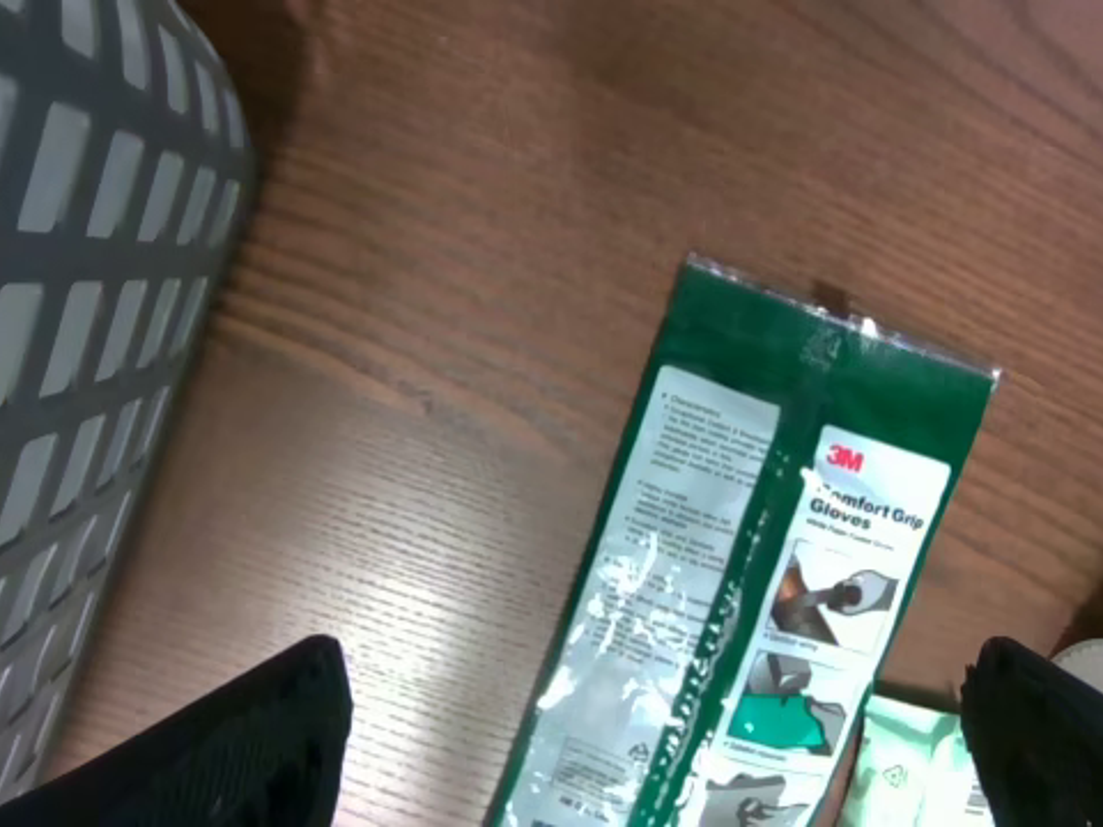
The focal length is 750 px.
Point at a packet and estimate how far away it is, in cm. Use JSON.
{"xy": [796, 444], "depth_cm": 29.8}
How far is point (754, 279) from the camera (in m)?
0.298
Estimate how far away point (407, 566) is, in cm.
29.8
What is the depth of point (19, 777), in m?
0.241
